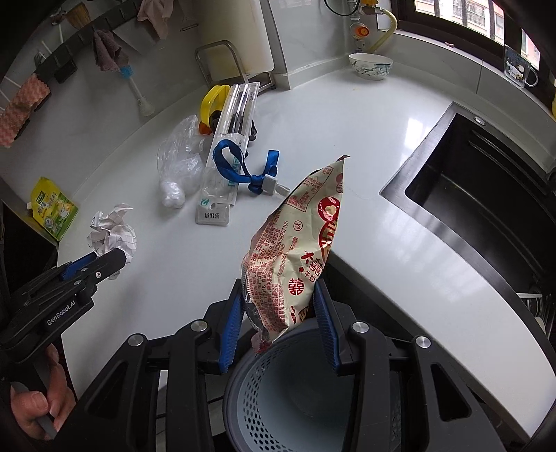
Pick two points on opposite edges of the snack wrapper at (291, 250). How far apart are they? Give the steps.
Actual size ≈ 4.3 cm
Endpoints: (253, 236), (325, 262)
Apparent size = sqrt((325 - 253)^2 + (262 - 236)^2) = 77 px
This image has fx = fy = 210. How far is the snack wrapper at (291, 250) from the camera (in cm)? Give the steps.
Depth = focal length * actual size / apparent size = 210 * 4.3 / 77 = 11.7 cm
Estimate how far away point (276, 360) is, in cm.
30.9
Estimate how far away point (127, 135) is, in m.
0.438
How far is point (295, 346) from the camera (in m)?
0.316
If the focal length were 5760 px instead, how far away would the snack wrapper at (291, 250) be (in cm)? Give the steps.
Depth = focal length * actual size / apparent size = 5760 * 4.3 / 77 = 321.7 cm
